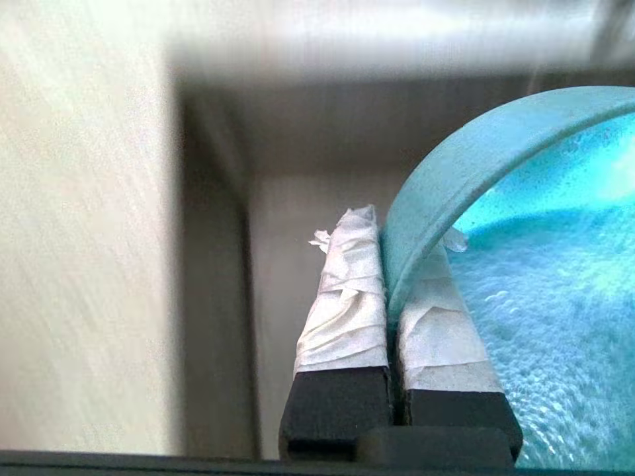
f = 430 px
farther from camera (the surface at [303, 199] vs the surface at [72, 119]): the surface at [303, 199]
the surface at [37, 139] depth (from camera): 0.291 m
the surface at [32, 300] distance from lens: 0.271 m
